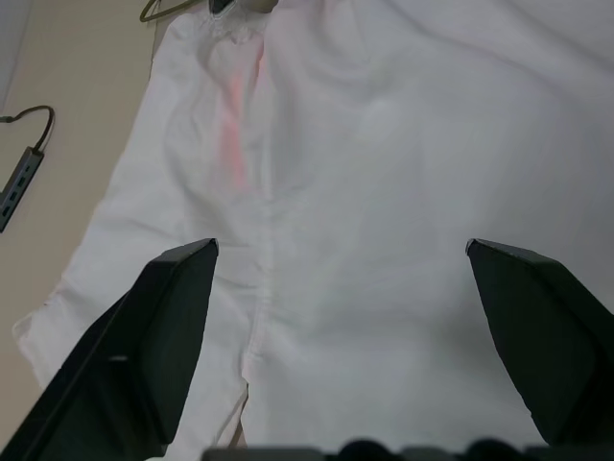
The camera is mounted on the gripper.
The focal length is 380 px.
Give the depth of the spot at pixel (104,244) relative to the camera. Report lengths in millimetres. 312 mm.
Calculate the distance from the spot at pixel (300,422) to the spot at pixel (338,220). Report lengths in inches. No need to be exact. 4 in.
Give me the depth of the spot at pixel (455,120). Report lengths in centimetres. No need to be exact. 19 cm.
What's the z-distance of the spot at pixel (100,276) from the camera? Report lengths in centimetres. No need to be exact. 30 cm.
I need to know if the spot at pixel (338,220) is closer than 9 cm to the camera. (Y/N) N.
